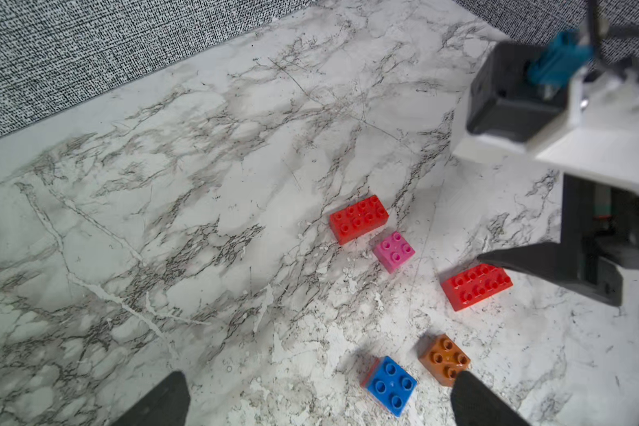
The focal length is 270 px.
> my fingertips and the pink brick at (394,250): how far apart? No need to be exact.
22 cm
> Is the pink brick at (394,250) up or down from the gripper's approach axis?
down
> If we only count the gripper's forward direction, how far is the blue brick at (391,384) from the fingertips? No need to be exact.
9 cm
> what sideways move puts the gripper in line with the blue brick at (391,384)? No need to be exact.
6 cm to the right
